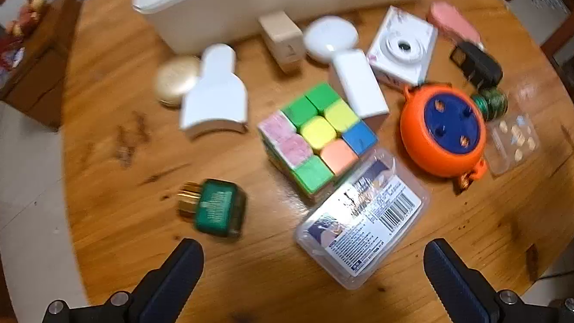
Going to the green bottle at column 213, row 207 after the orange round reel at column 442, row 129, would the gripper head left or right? left
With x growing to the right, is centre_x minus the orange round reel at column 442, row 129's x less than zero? yes
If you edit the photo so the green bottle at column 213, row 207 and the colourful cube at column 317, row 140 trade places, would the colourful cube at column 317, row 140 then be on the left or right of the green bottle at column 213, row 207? left
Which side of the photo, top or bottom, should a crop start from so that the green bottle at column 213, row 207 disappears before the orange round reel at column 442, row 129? bottom
